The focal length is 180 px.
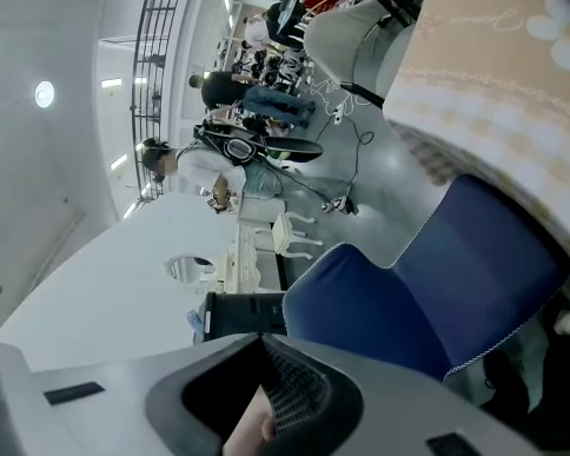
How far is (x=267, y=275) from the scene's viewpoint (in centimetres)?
221.2

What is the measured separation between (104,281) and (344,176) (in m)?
2.769

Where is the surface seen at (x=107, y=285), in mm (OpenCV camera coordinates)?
(-1932, 591, 1330)

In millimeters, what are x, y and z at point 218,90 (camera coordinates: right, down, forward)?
(-857, -1947, 2083)

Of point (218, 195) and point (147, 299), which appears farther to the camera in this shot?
point (147, 299)

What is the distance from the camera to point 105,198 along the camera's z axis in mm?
4021

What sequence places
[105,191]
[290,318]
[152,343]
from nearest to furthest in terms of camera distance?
1. [290,318]
2. [152,343]
3. [105,191]

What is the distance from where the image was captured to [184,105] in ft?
11.507

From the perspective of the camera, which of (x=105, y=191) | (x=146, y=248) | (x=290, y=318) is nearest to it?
(x=290, y=318)

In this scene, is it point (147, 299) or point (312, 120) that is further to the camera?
point (312, 120)

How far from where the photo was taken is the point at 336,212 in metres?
1.653

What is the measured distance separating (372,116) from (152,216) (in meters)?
3.037

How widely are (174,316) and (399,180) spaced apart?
2.207 m

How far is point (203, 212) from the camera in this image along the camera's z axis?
2782 millimetres

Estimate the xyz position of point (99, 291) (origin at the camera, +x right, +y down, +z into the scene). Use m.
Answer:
(-1.980, 0.639, 1.236)

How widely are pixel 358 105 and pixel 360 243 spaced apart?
1.282m

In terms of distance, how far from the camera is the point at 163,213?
8.065ft

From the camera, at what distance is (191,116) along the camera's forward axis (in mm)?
3746

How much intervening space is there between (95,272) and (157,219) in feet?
3.879

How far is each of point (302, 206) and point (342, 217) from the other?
86.3cm

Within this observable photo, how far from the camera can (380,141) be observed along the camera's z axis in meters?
1.242

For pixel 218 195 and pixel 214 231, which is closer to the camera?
pixel 218 195

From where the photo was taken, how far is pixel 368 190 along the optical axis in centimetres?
132.0
